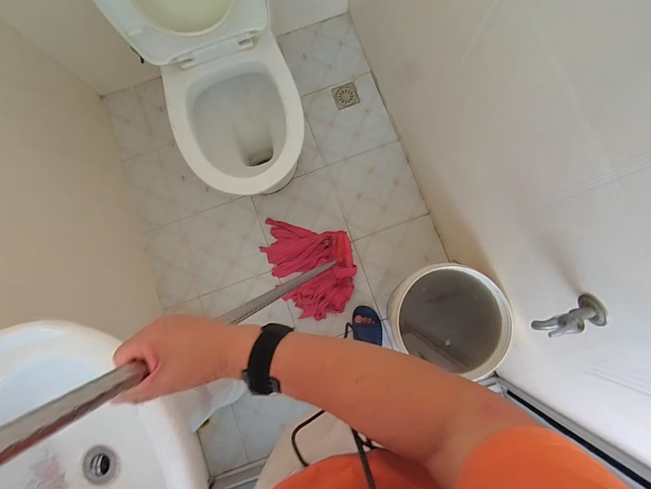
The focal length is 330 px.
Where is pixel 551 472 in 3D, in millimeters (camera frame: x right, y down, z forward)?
(117, 118, 169)

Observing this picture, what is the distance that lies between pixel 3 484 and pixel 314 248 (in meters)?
0.872

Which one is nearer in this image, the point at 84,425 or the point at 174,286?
the point at 84,425

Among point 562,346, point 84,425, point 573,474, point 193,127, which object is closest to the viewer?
point 573,474

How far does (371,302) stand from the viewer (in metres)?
1.170

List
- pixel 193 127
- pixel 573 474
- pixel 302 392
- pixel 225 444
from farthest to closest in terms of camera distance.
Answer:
pixel 225 444 → pixel 193 127 → pixel 302 392 → pixel 573 474

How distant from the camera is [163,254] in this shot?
1.236 meters

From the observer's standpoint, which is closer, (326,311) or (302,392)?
(302,392)

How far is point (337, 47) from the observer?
4.331 feet

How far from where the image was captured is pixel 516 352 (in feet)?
3.074

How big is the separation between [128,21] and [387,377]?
2.959 ft

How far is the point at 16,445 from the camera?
201 millimetres

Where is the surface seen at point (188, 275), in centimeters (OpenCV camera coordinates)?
(-51.2, 11.8, 122.7)

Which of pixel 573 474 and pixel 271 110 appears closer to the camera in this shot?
pixel 573 474

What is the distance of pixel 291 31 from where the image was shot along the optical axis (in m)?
1.308

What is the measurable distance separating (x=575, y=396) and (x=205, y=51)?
121.0 cm

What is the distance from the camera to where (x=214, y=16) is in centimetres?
80.3

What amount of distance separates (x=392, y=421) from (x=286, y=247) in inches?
37.99

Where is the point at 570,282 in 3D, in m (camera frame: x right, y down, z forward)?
(0.442, 0.069, 0.589)

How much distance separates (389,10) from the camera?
1.222 meters

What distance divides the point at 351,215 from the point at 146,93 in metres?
0.893

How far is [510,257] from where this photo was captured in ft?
2.563

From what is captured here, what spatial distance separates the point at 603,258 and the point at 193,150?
89.9 cm
